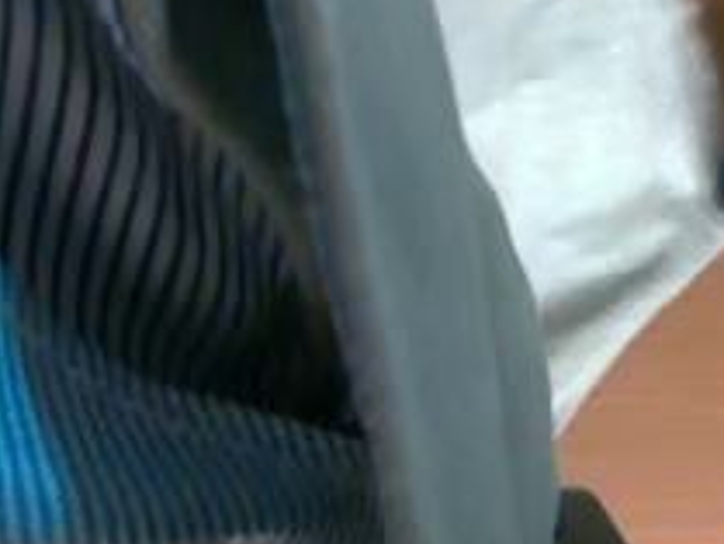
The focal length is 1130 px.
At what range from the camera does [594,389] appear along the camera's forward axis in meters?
0.387

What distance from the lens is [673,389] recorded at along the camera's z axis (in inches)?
15.90

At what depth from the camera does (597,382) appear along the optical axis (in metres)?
0.386

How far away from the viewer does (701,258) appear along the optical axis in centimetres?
38.8

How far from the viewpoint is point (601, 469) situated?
1.279 ft

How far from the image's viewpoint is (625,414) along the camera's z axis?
1.292ft

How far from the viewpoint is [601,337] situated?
1.200 feet

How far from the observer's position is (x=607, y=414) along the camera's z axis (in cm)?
39.0
